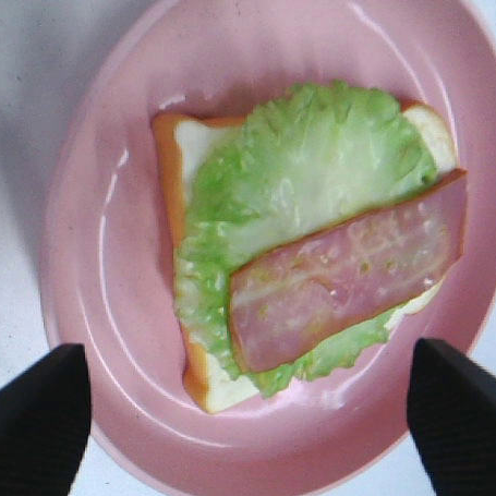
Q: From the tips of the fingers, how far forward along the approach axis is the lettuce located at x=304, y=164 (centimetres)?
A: 8.1
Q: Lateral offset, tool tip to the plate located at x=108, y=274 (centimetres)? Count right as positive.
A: -4.8
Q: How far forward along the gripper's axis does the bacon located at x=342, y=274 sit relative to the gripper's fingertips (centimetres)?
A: 8.3
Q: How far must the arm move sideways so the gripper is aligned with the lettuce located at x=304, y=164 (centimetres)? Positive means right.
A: 2.1
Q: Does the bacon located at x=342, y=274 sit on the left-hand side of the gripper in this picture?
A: nope
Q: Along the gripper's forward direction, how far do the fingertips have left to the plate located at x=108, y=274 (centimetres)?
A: 7.0
